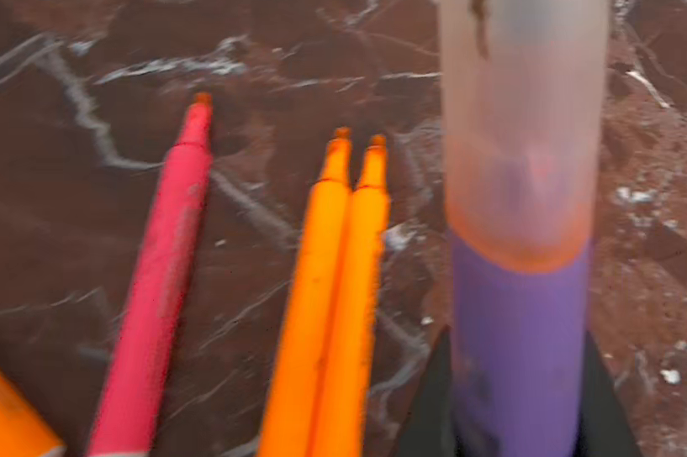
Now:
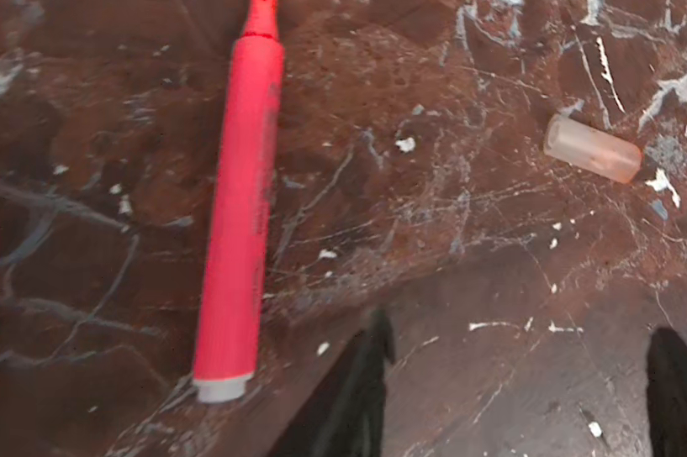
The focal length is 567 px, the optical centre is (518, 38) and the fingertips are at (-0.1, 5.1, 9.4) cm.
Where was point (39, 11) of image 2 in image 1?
[430, 194]
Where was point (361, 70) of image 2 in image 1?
[637, 295]
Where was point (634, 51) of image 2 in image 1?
out of view
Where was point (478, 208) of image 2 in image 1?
out of view
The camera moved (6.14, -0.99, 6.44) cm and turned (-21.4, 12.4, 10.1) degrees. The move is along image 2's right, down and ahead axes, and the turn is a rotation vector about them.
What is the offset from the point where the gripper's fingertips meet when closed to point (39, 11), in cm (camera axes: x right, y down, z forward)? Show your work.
Same point in image 1: (430, 194)
Lens distortion: small
Corrected for the turn = (430, 194) rotated by (21.4, -12.4, -10.1) degrees = (314, 5)
Disparity in x = 314 - 39 = 275 px
Pixels from centre = 314 - 518 = -204 px
Depth = (focal length * move right - pixels from centre * move ahead) / disparity = (567 * 6.14 - (-204) * 6.44) / 275 = (3481.38 - (-1313.76)) / 275 = 4795.14 / 275 = 17.4 cm
Right of the camera = (x - centre x) * depth / focal length = (39 - 518) * 17.4 / 567 = -14.7 cm
Down from the camera = (y - centre y) * depth / focal length = (11 - 38) * 17.4 / 567 = -0.8 cm
From the fingertips = (right, down, depth) - fingertips = (-14.7, -0.8, 17.4) - (-0.1, 5.1, 9.4) = (-14.6, -5.9, 8.0) cm
If I closed now, would that point be between the fingertips? no
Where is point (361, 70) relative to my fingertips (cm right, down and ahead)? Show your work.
Same point in image 1: (637, 295)
Lens distortion: small
Corrected for the turn = (637, 295) rotated by (21.4, -12.4, -10.1) degrees = (528, 53)
Disparity in x = 528 - 361 = 167 px
Pixels from centre = 528 - 518 = 10 px
Depth = (focal length * move right - pixels from centre * move ahead) / disparity = (567 * 6.14 - 10 * 6.44) / 167 = (3481.38 - 64.4) / 167 = 3416.98 / 167 = 20.5 cm
Right of the camera = (x - centre x) * depth / focal length = (361 - 518) * 20.5 / 567 = -5.7 cm
Down from the camera = (y - centre y) * depth / focal length = (70 - 38) * 20.5 / 567 = 1.2 cm
From the fingertips = (right, down, depth) - fingertips = (-5.7, 1.2, 20.5) - (-0.1, 5.1, 9.4) = (-5.6, -3.9, 11.1) cm
If I closed now, would that point be between the fingertips? no
